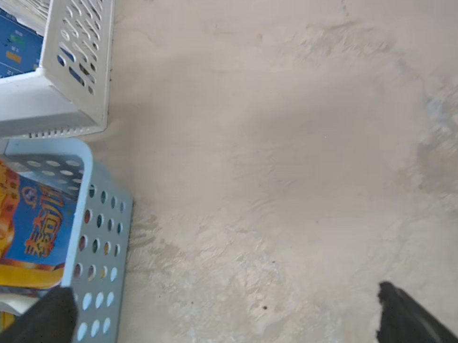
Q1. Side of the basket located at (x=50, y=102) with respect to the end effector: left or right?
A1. Left!

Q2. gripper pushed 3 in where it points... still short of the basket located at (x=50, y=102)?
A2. Yes.

